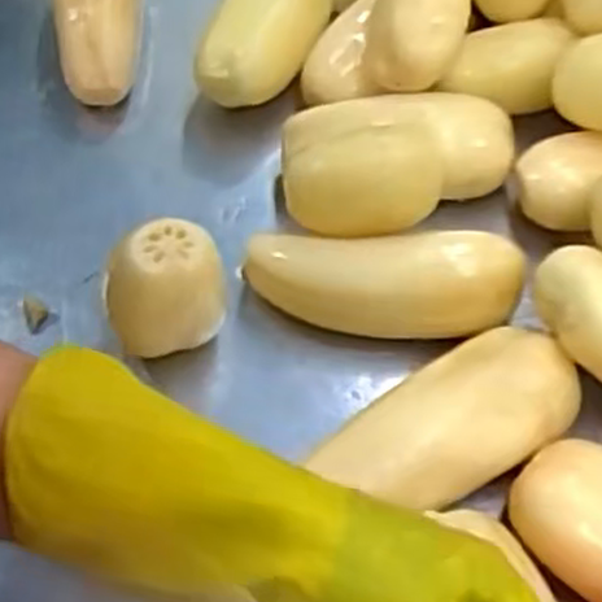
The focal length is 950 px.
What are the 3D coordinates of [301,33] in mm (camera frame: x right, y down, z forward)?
(1, -204, 708)

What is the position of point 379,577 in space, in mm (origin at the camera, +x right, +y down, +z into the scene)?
(27, 98, 356)

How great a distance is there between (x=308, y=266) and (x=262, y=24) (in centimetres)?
20.8

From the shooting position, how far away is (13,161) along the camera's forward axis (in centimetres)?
70.7

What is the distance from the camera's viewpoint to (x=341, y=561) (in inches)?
14.21

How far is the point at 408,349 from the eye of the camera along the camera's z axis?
630mm

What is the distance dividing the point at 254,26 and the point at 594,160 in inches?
10.33

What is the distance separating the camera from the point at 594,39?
661 millimetres

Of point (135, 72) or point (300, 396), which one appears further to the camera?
point (135, 72)

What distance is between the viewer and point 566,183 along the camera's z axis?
653 mm

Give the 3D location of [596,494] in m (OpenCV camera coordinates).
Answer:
(0.155, 0.101, 0.533)

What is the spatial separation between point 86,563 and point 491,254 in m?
0.323

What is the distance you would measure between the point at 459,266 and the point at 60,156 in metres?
0.319

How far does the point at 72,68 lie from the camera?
0.718 metres

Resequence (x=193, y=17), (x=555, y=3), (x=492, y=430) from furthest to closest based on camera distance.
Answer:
(x=193, y=17)
(x=555, y=3)
(x=492, y=430)

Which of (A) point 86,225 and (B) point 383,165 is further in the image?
(A) point 86,225

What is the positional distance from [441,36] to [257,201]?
17.8 cm

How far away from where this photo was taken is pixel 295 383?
633 mm

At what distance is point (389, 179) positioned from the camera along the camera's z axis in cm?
59.3

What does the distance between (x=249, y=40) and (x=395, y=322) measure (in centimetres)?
24.5

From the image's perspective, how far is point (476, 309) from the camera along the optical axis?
0.604m

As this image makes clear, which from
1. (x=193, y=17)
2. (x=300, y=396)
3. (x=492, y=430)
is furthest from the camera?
(x=193, y=17)
